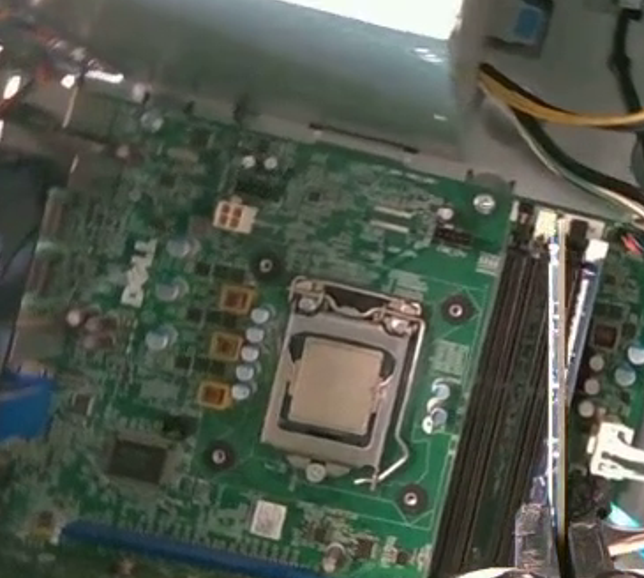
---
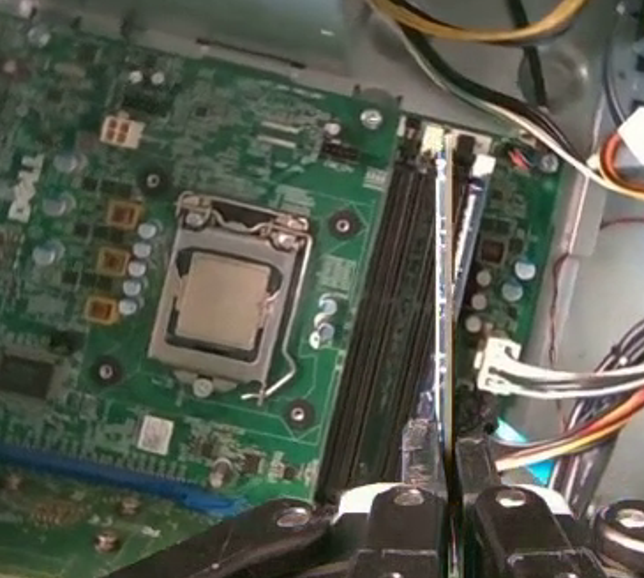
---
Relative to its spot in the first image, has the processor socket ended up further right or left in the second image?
Left
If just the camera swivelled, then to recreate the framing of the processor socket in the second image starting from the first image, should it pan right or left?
Right
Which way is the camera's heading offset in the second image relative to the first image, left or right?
Right
